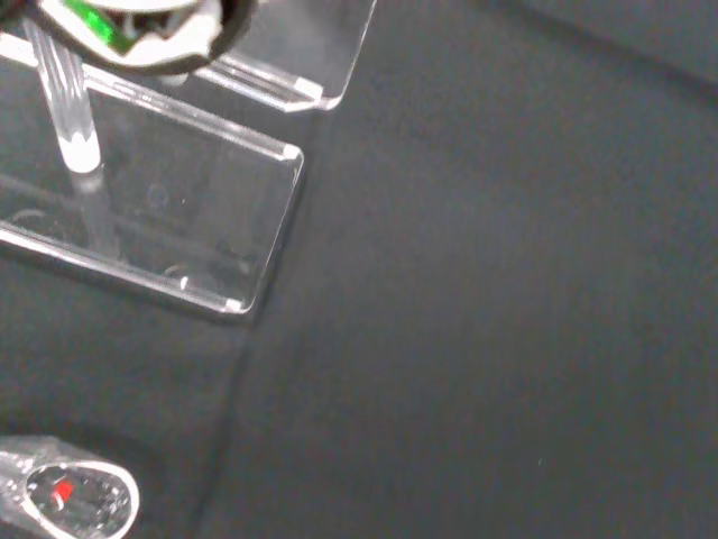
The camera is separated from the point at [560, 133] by 0.428 m.
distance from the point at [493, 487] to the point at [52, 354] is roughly 0.221 m
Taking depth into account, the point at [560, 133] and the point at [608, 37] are 0.089 m apart.
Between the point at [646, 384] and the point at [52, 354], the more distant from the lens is the point at [646, 384].
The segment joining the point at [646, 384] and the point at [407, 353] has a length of 0.143 m.
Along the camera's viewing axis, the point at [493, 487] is 0.349 m out.
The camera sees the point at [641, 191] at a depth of 0.432 m.
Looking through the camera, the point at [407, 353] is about 0.357 m away.
